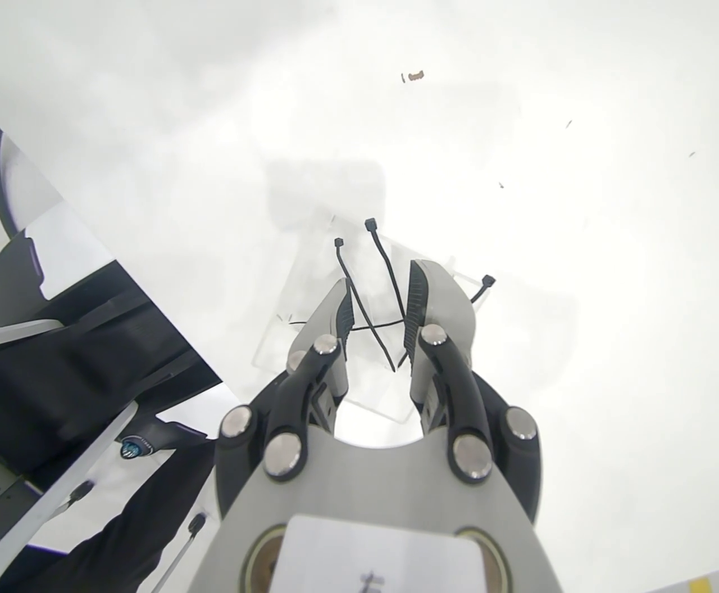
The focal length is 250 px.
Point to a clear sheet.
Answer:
(297, 304)

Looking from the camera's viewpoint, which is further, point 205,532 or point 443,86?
point 205,532

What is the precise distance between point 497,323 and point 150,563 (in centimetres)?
94.2

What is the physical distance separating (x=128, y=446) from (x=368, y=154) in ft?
2.725

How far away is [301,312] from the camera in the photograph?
0.563ft

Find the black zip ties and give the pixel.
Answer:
[387,264]

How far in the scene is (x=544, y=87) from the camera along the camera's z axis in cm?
13.6

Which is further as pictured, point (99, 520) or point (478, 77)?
point (99, 520)

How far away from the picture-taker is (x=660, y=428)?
199 mm

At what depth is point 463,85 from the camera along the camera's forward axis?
0.445ft

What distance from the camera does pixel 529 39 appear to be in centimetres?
13.0

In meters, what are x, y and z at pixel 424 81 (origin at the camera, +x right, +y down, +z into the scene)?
(0.024, -0.106, 0.135)

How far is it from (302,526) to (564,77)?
0.691ft

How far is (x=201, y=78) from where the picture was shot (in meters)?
0.134

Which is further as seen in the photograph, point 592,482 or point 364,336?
point 592,482

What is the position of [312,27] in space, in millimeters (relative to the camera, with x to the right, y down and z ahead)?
(-35, -128, 128)

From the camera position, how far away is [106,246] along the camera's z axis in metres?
0.156

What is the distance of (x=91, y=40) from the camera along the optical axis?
0.128 meters

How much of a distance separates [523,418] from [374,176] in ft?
0.439
